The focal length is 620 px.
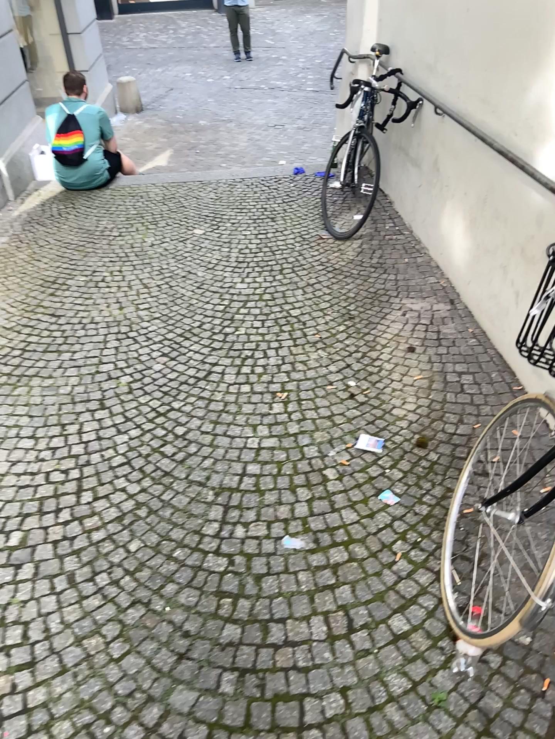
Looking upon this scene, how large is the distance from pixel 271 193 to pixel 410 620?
3.71 meters

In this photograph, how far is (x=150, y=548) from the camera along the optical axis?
6.51 feet

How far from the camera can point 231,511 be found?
2.12 m

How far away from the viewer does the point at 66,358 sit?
2.94 m

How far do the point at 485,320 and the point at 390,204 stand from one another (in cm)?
173

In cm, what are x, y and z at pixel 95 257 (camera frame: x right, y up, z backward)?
(-116, 67, -394)

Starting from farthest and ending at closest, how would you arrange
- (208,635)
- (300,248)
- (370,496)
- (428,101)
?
(300,248), (428,101), (370,496), (208,635)

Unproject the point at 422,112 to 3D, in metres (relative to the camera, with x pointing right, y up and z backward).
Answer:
(0.85, 1.46, -3.60)

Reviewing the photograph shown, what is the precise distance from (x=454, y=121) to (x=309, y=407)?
1.67m

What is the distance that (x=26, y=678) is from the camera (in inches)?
65.0

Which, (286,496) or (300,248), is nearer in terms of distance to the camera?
(286,496)

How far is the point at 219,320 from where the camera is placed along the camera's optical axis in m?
3.22

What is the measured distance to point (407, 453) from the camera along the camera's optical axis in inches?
90.8

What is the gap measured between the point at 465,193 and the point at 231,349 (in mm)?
1379

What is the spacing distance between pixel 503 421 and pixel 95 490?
5.00ft

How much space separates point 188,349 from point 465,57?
191 cm

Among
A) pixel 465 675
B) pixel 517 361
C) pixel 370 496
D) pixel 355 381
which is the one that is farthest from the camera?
pixel 355 381

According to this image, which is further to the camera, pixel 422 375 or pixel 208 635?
pixel 422 375

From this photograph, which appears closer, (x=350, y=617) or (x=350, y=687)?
(x=350, y=687)

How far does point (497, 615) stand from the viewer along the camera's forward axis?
173cm

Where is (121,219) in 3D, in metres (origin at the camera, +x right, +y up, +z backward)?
(-1.13, 1.04, -4.50)

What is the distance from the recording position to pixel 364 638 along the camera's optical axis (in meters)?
1.69

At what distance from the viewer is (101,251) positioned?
402 centimetres
